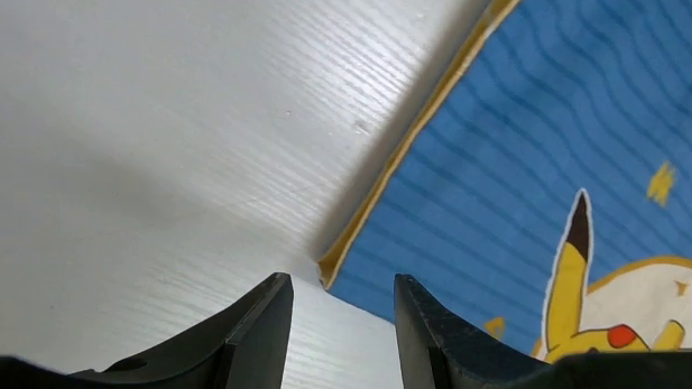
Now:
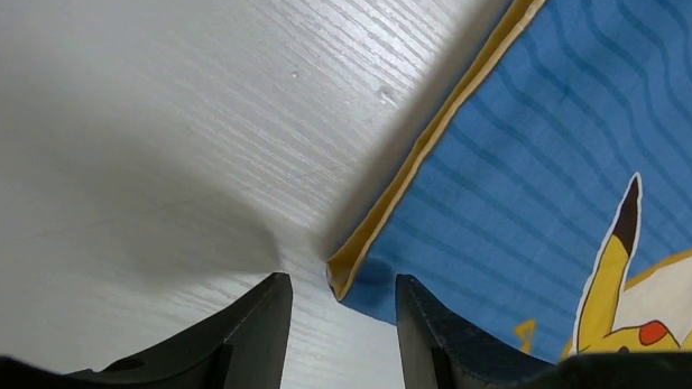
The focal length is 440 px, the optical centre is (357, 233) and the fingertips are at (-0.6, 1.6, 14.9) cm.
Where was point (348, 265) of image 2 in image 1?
[334, 263]
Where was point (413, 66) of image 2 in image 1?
[380, 105]
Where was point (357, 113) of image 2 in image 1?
[338, 142]
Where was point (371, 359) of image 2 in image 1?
[360, 350]
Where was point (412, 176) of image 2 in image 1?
[382, 189]
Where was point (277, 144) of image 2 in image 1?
[275, 166]
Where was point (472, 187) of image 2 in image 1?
[434, 199]
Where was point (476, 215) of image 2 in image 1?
[439, 222]
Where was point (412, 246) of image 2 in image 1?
[386, 246]
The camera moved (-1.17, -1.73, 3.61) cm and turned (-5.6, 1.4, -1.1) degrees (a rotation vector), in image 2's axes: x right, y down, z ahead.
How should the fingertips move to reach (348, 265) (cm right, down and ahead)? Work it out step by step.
Same point in image 1: (334, 263)
Lens distortion: small
Without the rotation = (334, 263) rotated by (5.6, -1.4, 1.1) degrees = (323, 219)
Shift in y = 219 − 265 = -46 px
Pixels from centre = 219 − 233 = -14 px
Depth = (focal length × move down − pixels from centre × move ahead) / shift = (440 × (-1.73) − (-14) × 3.61) / (-46) = (-761.2 − (-50.54)) / (-46) = -710.66 / (-46) = 15.4 cm
Right of the camera = (x − centre x) × depth / focal length = (348 − 357) × 15.4 / 440 = -0.3 cm
Down from the camera = (y − centre y) × depth / focal length = (265 − 233) × 15.4 / 440 = 1.1 cm
From the fingertips = (right, down, depth) − fingertips = (-0.3, 1.1, 15.4) − (-0.6, 1.6, 14.9) = (0.3, -0.5, 0.5) cm
Between the fingers? maybe
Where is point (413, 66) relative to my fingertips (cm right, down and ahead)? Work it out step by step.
Same point in image 1: (380, 105)
Lens distortion: small
Without the rotation = (380, 105) rotated by (5.6, -1.4, 1.1) degrees = (373, 57)
Shift in x = 373 − 413 = -40 px
Pixels from centre = 373 − 357 = 16 px
Depth = (focal length × move right − pixels from centre × move ahead) / shift = (440 × (-1.17) − 16 × 3.61) / (-40) = (-514.8 − 57.76) / (-40) = -572.56 / (-40) = 14.3 cm
Right of the camera = (x − centre x) × depth / focal length = (413 − 357) × 14.3 / 440 = 1.8 cm
Down from the camera = (y − centre y) × depth / focal length = (66 − 233) × 14.3 / 440 = -5.4 cm
From the fingertips = (right, down, depth) − fingertips = (1.8, -5.4, 14.3) − (-0.6, 1.6, 14.9) = (2.4, -7.0, -0.6) cm
Between the fingers? no
